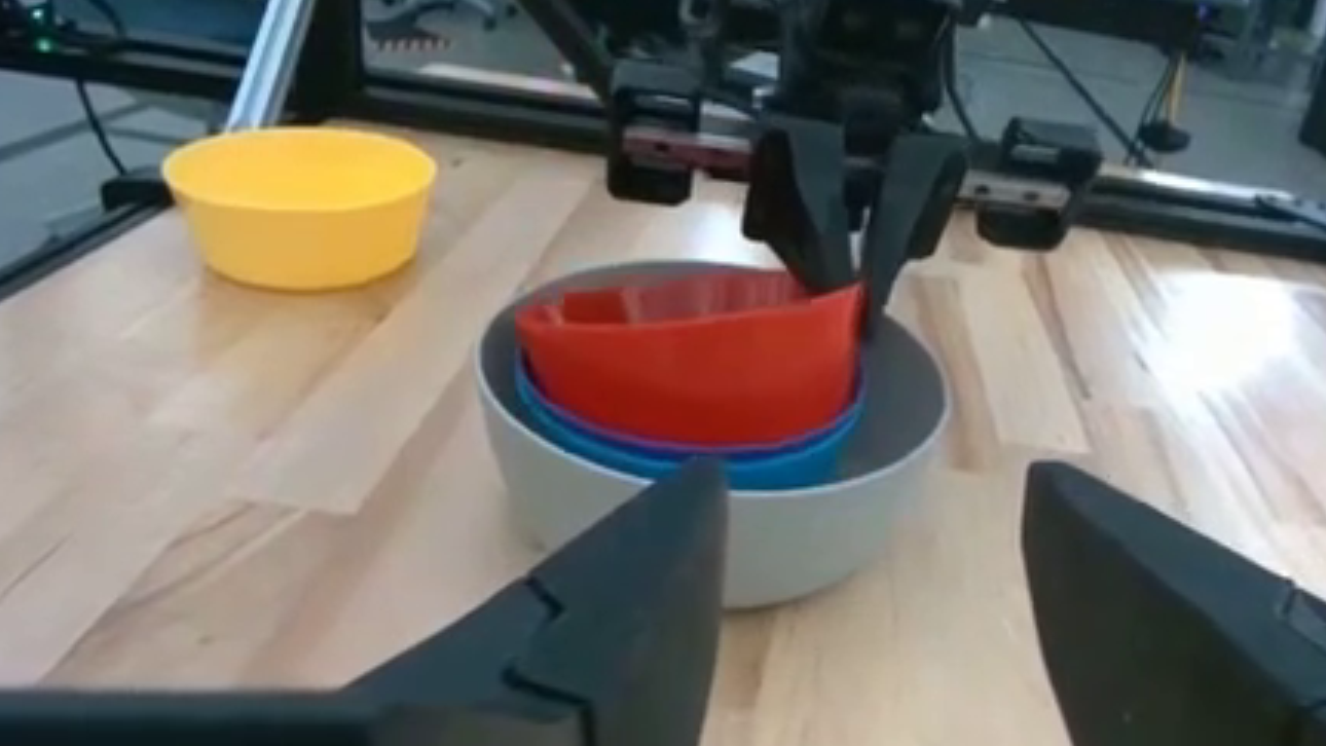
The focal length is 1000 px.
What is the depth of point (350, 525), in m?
0.327
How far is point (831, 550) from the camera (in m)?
0.296
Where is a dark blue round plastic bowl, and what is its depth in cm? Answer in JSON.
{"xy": [794, 467], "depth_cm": 28.9}
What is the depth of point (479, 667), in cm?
6.1
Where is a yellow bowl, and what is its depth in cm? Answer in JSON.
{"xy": [251, 177], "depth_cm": 50.3}
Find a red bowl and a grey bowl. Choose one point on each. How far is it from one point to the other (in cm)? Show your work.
Red bowl: pixel (698, 359), depth ≈ 28.0 cm
Grey bowl: pixel (806, 534), depth ≈ 28.6 cm
Gap in the image plane ≈ 5.9 cm
Depth gap = 28.6 - 28.0 = 0.6 cm
Total distance = √(gap in the image plane² + depth gap²) = √(5.9² + 0.6²) = 5.9 cm
